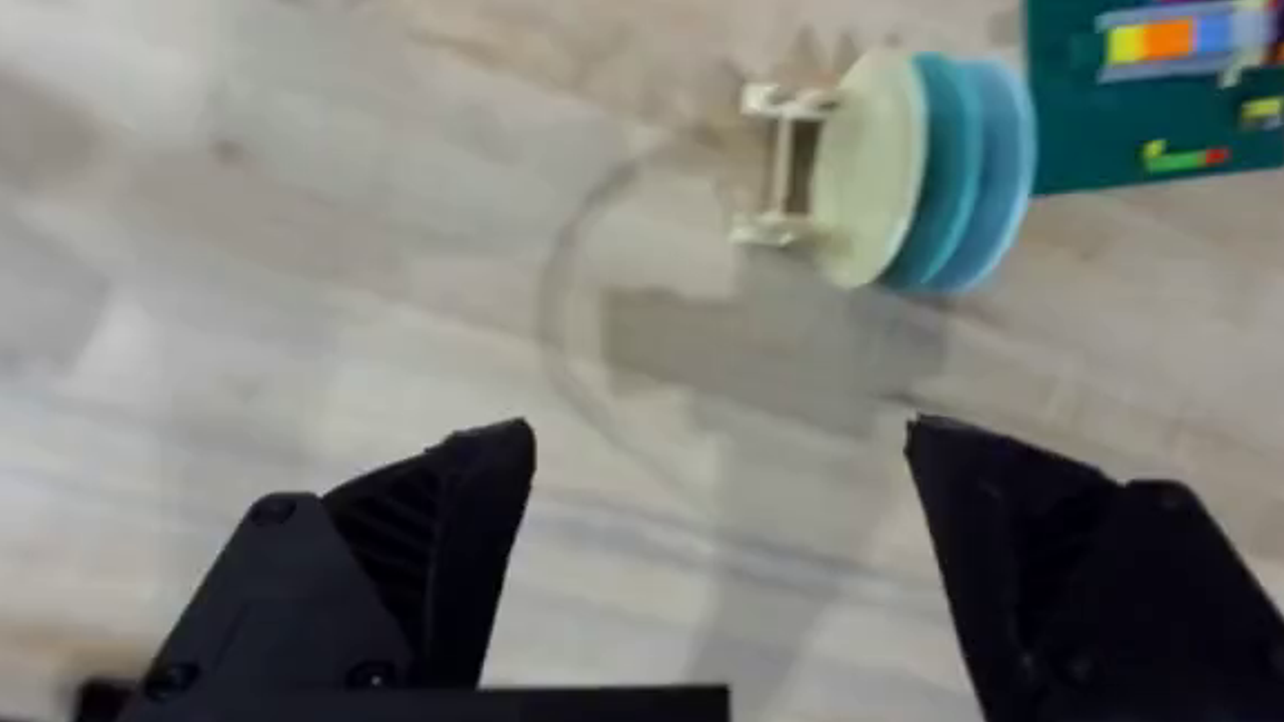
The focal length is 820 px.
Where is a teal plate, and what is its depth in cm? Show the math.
Position in the image: (957, 128)
Opposite edges: (924, 285), (955, 64)
Apparent span = √((955 − 924)² + (285 − 64)²) = 223 px
Real span ≈ 9.8 cm
Distance = focal length × real span / apparent span = 820 × 9.8 / 223 = 36.0 cm
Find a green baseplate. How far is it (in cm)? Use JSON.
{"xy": [1100, 119], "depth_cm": 46.4}
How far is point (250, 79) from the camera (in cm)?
41.2
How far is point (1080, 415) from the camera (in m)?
0.511
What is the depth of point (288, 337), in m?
0.447
